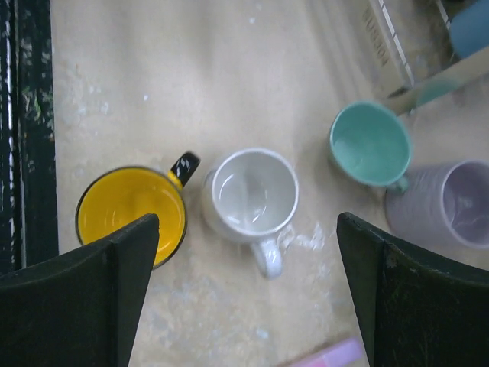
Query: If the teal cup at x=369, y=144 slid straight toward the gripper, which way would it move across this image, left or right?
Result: left
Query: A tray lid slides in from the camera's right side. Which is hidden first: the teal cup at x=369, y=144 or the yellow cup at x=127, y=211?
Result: the teal cup
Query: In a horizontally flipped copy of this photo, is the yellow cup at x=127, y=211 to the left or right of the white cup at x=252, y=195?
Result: right
